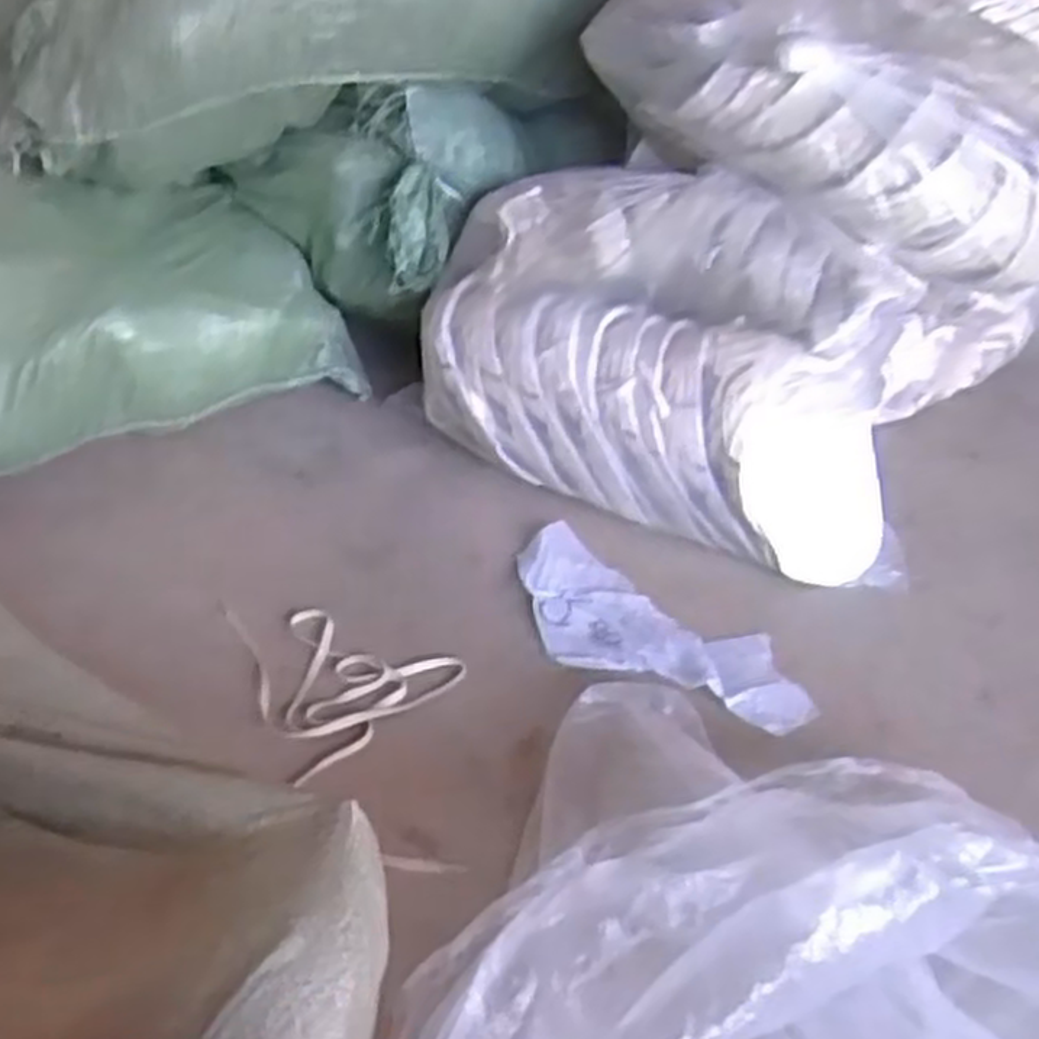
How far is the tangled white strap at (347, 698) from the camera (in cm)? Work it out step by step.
Endpoints: (253, 671), (467, 671)
Real size ~ 18.7 cm
Apparent size = 467 - 253 = 214 px
Focal length ~ 1110 px
Distance = focal length * real size / apparent size = 1110 * 18.7 / 214 = 97.0 cm
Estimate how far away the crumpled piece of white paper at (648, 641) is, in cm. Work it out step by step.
Endpoints: (517, 558), (810, 721)
Real size ~ 29.0 cm
Apparent size = sqrt((810 - 517)**2 + (721 - 558)**2) = 335 px
Distance = focal length * real size / apparent size = 1110 * 29.0 / 335 = 96.1 cm
